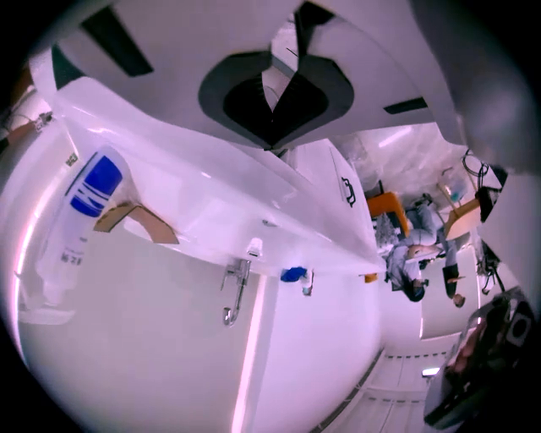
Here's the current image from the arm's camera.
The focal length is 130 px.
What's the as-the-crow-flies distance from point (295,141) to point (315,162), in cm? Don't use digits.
thirty centimetres
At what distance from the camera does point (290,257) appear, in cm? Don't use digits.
sixty centimetres
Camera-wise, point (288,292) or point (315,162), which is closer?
point (315,162)
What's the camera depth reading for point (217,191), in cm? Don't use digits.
twelve centimetres
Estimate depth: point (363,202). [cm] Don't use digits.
sixty-two centimetres
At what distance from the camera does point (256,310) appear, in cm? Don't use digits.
sixty-nine centimetres
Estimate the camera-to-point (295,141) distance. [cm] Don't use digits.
nine centimetres
